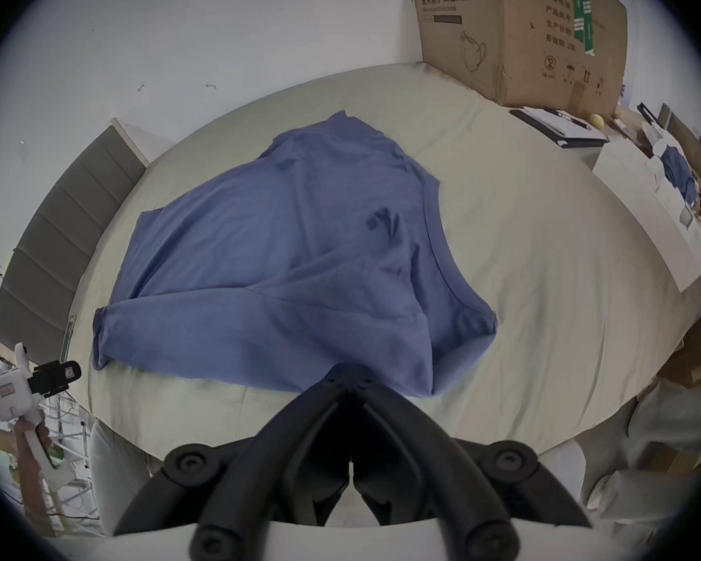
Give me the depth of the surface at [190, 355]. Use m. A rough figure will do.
0.22

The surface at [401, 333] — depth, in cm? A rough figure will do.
18

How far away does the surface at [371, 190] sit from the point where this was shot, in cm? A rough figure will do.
26

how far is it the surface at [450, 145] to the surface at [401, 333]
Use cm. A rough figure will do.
30

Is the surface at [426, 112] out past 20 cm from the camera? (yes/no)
Yes.

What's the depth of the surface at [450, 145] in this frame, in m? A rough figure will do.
0.30

